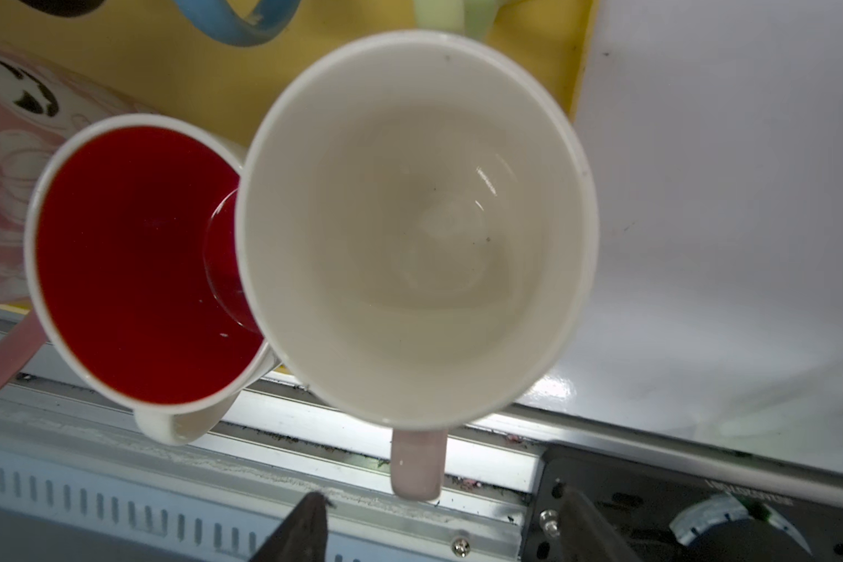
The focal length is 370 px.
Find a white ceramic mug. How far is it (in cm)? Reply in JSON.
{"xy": [138, 182], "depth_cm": 13.4}
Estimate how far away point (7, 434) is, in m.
0.23
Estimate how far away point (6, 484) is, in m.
0.23
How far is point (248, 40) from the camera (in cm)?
11.6
